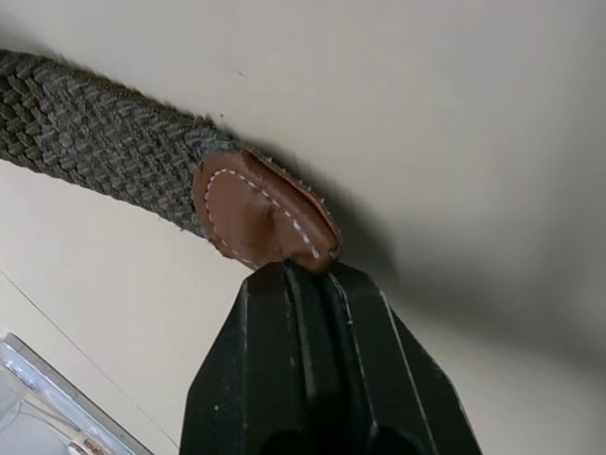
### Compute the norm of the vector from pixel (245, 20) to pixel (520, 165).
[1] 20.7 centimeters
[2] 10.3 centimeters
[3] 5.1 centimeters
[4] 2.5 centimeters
3

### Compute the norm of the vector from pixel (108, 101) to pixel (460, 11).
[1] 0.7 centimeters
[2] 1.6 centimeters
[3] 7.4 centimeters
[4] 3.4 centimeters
3

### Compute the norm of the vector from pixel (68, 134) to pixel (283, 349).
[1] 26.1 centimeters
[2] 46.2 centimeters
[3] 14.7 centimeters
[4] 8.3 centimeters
4

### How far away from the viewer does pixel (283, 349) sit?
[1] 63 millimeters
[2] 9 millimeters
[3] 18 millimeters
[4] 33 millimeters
1

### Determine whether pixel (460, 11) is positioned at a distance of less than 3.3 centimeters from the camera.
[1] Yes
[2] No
2

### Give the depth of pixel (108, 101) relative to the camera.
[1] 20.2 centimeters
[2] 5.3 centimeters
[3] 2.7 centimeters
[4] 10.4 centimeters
4

